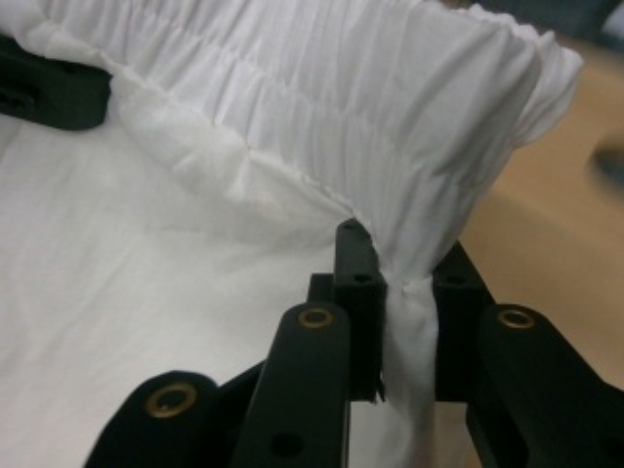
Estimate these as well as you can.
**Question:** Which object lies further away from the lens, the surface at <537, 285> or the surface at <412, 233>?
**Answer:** surface at <537, 285>

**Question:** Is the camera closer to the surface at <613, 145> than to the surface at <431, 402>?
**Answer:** No

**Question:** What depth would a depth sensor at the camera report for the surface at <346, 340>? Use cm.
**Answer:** 6.6

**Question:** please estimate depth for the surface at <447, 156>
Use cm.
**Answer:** 7.5

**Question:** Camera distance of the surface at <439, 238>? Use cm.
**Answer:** 8.0

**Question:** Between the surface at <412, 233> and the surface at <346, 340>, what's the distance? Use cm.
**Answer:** 2.7

